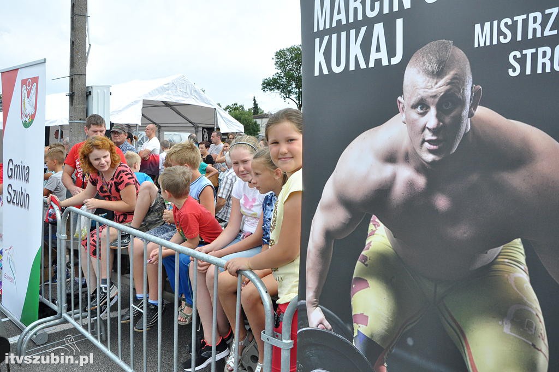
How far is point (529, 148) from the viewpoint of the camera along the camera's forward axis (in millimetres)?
1017

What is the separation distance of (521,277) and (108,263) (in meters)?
2.98

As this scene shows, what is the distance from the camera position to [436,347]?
1220 millimetres

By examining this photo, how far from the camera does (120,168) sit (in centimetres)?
429

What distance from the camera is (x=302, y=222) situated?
5.26 ft

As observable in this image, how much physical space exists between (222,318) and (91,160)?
81.4 inches

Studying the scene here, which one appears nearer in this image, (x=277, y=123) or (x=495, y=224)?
(x=495, y=224)

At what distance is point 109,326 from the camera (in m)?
3.41

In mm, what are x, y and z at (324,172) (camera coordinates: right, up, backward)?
(146, 43, -1485)

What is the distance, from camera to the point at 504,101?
1038mm

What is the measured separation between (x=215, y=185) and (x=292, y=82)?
2670 inches

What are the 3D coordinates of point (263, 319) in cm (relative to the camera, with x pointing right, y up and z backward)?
(-9, -78, -270)

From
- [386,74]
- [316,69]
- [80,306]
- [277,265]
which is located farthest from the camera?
[80,306]

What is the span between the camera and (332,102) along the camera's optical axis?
1445 mm

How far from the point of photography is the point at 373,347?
138cm

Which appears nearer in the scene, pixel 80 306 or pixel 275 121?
pixel 275 121

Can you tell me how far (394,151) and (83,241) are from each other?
3569 mm

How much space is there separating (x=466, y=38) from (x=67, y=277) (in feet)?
17.1

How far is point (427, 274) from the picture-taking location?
1.21 m

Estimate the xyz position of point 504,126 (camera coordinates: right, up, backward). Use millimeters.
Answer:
(509, 136, -1042)

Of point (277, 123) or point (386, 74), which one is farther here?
point (277, 123)

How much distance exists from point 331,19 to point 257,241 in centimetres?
202

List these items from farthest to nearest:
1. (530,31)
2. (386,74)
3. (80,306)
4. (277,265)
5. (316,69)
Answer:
(80,306)
(277,265)
(316,69)
(386,74)
(530,31)
